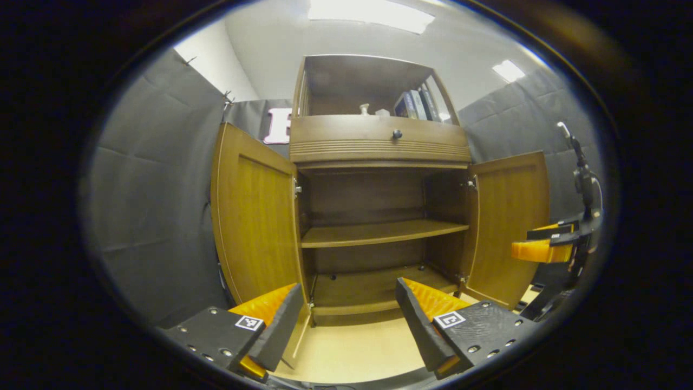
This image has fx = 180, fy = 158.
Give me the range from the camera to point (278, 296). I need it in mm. ~99 millimeters
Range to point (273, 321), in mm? ~66 millimeters
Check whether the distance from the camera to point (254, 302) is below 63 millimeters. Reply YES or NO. NO
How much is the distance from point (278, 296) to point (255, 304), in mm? ~21 millimeters
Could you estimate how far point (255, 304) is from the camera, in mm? ~80 millimeters
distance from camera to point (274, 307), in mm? ~83 millimeters
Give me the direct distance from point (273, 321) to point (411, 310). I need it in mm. ~83 millimeters
